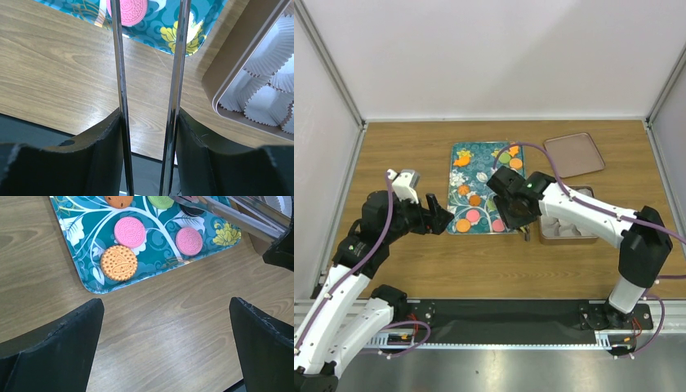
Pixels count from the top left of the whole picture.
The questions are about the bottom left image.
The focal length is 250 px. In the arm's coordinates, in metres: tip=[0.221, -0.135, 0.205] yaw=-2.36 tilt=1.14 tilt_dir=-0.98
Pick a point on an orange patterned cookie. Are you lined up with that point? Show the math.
Orange patterned cookie: pixel (118, 263)
Going straight down, the gripper lands at: (110, 318)
Error right in the image ≈ 0.005 m
Error up in the image ≈ 0.071 m
Image right, in the arm's axes = (cos(yaw), sin(yaw)) = (cos(-2.36), sin(-2.36)) = (-0.710, -0.704)
Image up, in the arm's axes = (-sin(yaw), cos(yaw)) = (0.704, -0.710)
Move = error right × image right + error up × image up = 0.005 × (-0.710, -0.704) + 0.071 × (0.704, -0.710) = (0.046, -0.054) m
New position = tip + move = (0.221, -0.135) + (0.046, -0.054) = (0.267, -0.189) m
Length of the move = √(0.046² + (-0.054)²) = 0.071 m
Lined up (within 0.02 m)? 0.071 ≥ 0.02, so no
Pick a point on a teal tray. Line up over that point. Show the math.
Teal tray: pixel (89, 207)
Going straight down, the gripper lands at: (110, 318)
Error right in the image ≈ -0.036 m
Error up in the image ≈ 0.147 m
Image right, in the arm's axes = (cos(yaw), sin(yaw)) = (cos(-2.36), sin(-2.36)) = (-0.710, -0.704)
Image up, in the arm's axes = (-sin(yaw), cos(yaw)) = (0.704, -0.710)
Move = error right × image right + error up × image up = -0.036 × (-0.710, -0.704) + 0.147 × (0.704, -0.710) = (0.129, -0.079) m
New position = tip + move = (0.221, -0.135) + (0.129, -0.079) = (0.350, -0.214) m
Length of the move = √(0.129² + (-0.079)²) = 0.151 m
Lined up before the move (within 0.02 m)? 0.151 ≥ 0.02, so no
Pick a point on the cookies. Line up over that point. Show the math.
Cookies: pixel (131, 231)
Going straight down, the gripper lands at: (110, 318)
Error right in the image ≈ 0.020 m
Error up in the image ≈ 0.118 m
Image right, in the arm's axes = (cos(yaw), sin(yaw)) = (cos(-2.36), sin(-2.36)) = (-0.710, -0.704)
Image up, in the arm's axes = (-sin(yaw), cos(yaw)) = (0.704, -0.710)
Move = error right × image right + error up × image up = 0.020 × (-0.710, -0.704) + 0.118 × (0.704, -0.710) = (0.069, -0.098) m
New position = tip + move = (0.221, -0.135) + (0.069, -0.098) = (0.290, -0.233) m
Length of the move = √(0.069² + (-0.098)²) = 0.120 m
Lined up before the move (within 0.02 m)? 0.120 ≥ 0.02, so no
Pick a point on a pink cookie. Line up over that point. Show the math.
Pink cookie: pixel (189, 240)
Going straight down, the gripper lands at: (110, 318)
Error right in the image ≈ 0.111 m
Error up in the image ≈ 0.119 m
Image right, in the arm's axes = (cos(yaw), sin(yaw)) = (cos(-2.36), sin(-2.36)) = (-0.710, -0.704)
Image up, in the arm's axes = (-sin(yaw), cos(yaw)) = (0.704, -0.710)
Move = error right × image right + error up × image up = 0.111 × (-0.710, -0.704) + 0.119 × (0.704, -0.710) = (0.005, -0.163) m
New position = tip + move = (0.221, -0.135) + (0.005, -0.163) = (0.226, -0.298) m
Length of the move = √(0.005² + (-0.163)²) = 0.163 m
Lined up before the move (within 0.02 m)? 0.163 ≥ 0.02, so no
